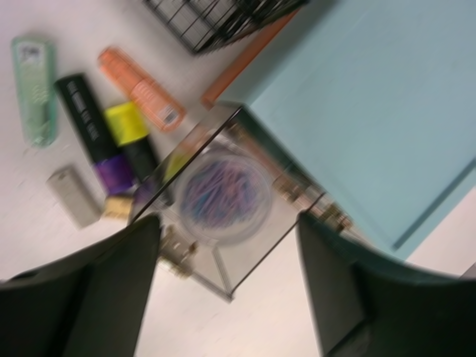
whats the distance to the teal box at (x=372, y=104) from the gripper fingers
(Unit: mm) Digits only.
104
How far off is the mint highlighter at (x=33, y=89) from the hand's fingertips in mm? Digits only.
202
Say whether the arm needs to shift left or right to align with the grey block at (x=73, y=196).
left
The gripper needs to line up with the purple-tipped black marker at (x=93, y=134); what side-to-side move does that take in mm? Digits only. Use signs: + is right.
-120
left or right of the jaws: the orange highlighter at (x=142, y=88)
left
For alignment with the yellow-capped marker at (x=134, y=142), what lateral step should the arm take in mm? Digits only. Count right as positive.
-87
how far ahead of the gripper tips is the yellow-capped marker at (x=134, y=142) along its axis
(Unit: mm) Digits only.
113
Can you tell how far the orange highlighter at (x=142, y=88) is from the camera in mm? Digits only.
253
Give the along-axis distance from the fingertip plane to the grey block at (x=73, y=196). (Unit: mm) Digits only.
78
